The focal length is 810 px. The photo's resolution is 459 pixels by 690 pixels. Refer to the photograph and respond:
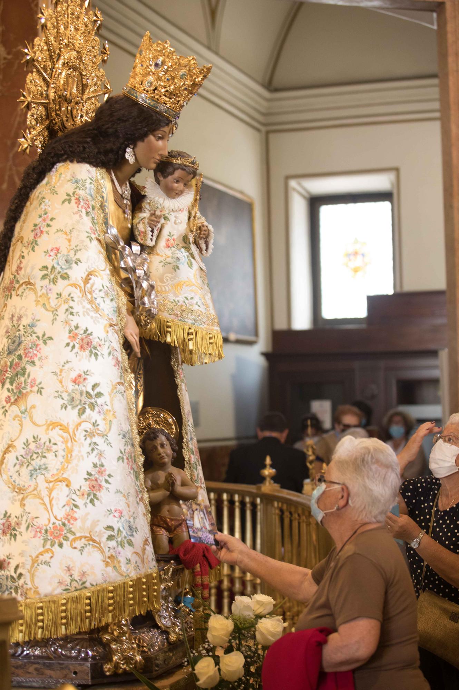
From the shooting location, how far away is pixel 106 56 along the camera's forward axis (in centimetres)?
406

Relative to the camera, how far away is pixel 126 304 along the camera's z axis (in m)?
3.58

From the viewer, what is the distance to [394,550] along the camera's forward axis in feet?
8.25

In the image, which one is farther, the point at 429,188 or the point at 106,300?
the point at 429,188

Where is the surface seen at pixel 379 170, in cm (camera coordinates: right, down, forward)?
(227, -263, 1220)

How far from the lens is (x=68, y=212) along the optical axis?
11.4 ft

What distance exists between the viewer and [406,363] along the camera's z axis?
1156 cm

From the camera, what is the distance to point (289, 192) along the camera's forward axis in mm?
12367

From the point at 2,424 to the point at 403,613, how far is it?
175 centimetres

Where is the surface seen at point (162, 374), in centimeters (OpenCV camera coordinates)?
(-35, 15, 426)

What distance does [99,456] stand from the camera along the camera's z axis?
3221 mm

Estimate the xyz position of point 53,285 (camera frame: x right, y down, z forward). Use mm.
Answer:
(-740, -251, 3389)

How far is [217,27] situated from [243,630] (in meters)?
9.25

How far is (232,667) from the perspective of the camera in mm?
2717

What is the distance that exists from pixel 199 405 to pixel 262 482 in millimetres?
2679

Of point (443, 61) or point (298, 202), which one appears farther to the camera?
point (298, 202)

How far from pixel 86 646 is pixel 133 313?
4.74ft

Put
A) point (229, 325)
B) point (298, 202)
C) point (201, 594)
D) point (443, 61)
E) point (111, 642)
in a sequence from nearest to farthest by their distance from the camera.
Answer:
point (111, 642), point (201, 594), point (443, 61), point (229, 325), point (298, 202)

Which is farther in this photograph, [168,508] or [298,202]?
[298,202]

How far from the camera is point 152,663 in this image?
3.31 meters

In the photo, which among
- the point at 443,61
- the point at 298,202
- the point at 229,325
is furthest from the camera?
the point at 298,202

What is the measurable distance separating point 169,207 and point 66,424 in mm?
1347

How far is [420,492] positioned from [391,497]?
1174 millimetres
